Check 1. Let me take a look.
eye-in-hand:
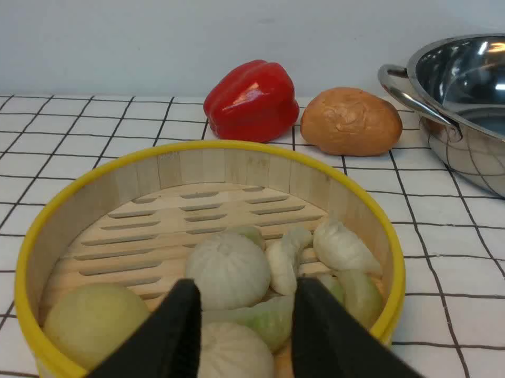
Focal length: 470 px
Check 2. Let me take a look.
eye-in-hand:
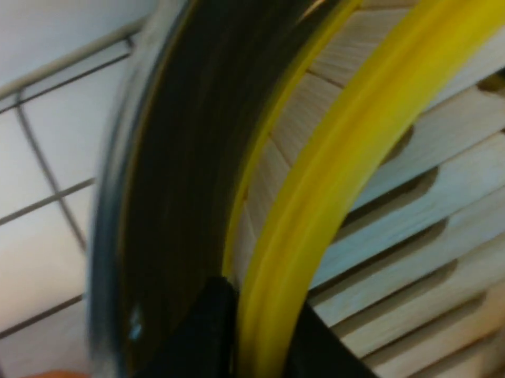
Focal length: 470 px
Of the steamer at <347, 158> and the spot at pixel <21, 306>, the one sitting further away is the spot at pixel <21, 306>.
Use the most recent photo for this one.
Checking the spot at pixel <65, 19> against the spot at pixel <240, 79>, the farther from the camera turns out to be the spot at pixel <65, 19>.
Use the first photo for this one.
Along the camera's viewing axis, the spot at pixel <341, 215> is 13.2 in out.
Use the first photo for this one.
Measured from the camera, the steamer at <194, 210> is 13.9 in away.
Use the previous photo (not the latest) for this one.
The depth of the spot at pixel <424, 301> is 12.4 in.
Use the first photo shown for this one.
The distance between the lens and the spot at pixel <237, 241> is 11.0 in.
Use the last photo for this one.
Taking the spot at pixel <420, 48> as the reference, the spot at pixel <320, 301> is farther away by 1.8 in.
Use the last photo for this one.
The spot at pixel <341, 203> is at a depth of 2.8 in.
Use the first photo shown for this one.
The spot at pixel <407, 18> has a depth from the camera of 20.6 in.
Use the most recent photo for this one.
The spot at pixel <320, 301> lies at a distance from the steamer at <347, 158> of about 2.0 in.
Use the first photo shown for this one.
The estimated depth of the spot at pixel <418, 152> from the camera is 18.6 in.
